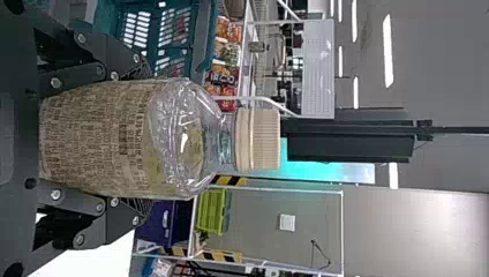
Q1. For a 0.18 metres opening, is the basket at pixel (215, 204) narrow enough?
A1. No.

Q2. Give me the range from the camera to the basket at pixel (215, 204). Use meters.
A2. 1.94

